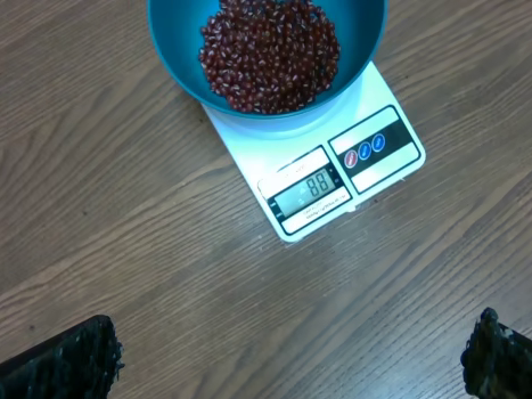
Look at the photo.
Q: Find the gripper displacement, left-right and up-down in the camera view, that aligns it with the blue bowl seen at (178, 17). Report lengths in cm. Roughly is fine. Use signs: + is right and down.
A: -10, -8
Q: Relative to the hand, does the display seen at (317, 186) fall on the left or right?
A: right
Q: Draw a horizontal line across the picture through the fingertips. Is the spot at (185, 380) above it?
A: no
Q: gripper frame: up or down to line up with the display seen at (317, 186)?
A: down
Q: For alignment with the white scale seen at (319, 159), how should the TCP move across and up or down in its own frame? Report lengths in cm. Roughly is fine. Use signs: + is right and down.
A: 2, 4
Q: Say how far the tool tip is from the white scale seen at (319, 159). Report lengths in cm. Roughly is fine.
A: 25
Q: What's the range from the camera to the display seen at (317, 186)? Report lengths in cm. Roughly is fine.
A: 33
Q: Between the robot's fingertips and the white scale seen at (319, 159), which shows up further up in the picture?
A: the white scale seen at (319, 159)
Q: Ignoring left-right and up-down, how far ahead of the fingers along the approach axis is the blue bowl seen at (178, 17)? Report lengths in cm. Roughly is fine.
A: 25
